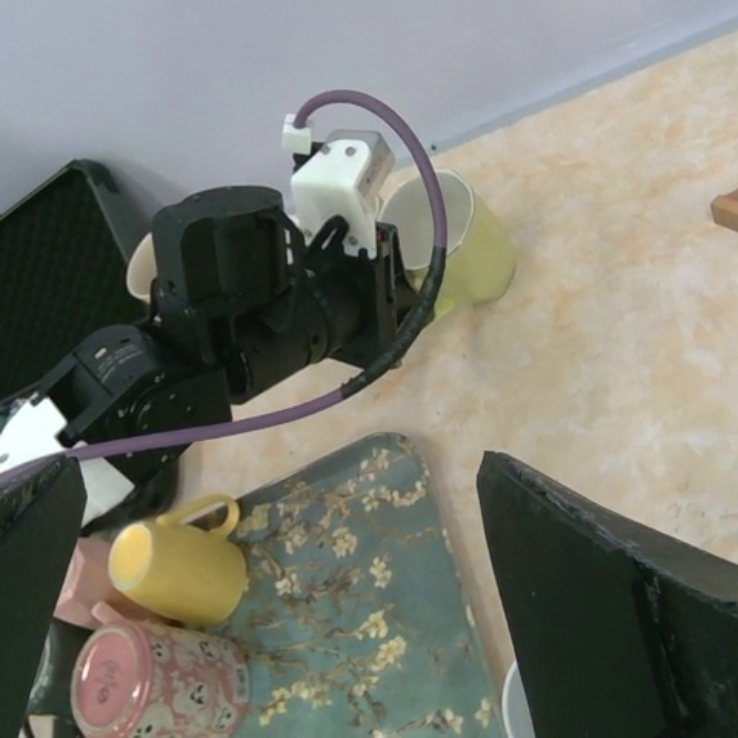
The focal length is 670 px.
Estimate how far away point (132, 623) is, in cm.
50.1
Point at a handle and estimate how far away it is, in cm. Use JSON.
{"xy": [176, 515], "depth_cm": 56.7}
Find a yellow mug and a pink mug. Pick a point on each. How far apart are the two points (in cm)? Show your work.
Yellow mug: pixel (176, 568), depth ≈ 54.5 cm
Pink mug: pixel (159, 680), depth ≈ 47.6 cm
Offset in the image plane ≈ 6.1 cm
Depth offset = 54.5 - 47.6 = 6.9 cm
Straight-line distance = sqrt(offset in the image plane^2 + depth offset^2) = sqrt(6.1^2 + 6.9^2) = 9.2 cm
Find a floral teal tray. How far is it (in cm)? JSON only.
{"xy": [348, 623], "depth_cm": 52.3}
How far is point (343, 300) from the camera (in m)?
0.420
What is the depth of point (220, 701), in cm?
51.9
